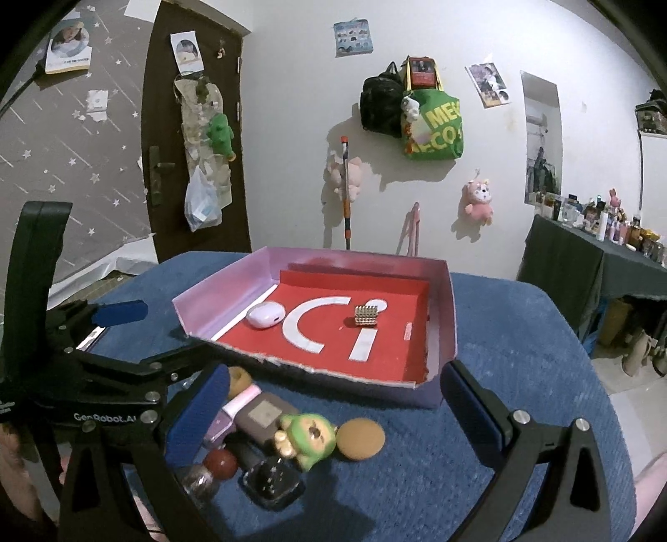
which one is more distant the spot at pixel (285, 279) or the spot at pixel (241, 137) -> Farther: the spot at pixel (241, 137)
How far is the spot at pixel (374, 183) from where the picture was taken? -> The depth is 134.1 centimeters.
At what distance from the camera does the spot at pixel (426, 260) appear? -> Roughly 36.6 centimeters.
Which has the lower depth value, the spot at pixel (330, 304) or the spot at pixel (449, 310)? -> That's the spot at pixel (449, 310).
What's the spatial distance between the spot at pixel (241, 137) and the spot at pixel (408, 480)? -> Best guess: 177.1 centimeters.
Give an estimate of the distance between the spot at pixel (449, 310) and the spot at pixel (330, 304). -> Around 18.7 centimeters, point to point.
